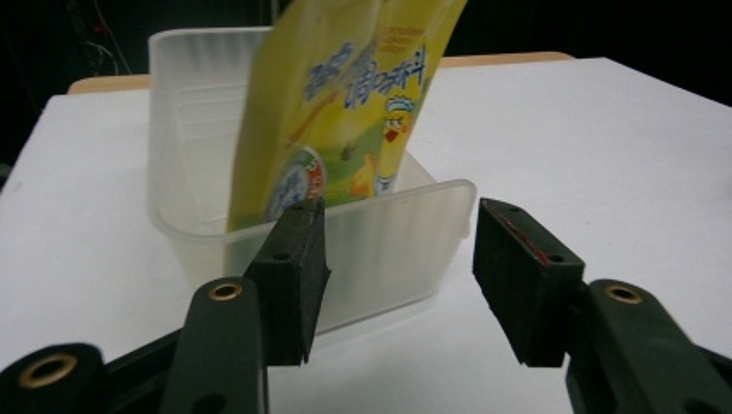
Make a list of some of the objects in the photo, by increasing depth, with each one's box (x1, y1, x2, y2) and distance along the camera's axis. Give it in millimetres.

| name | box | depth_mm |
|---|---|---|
| yellow plastic pouch | [228, 0, 466, 231] | 146 |
| translucent plastic bin | [148, 28, 476, 331] | 171 |

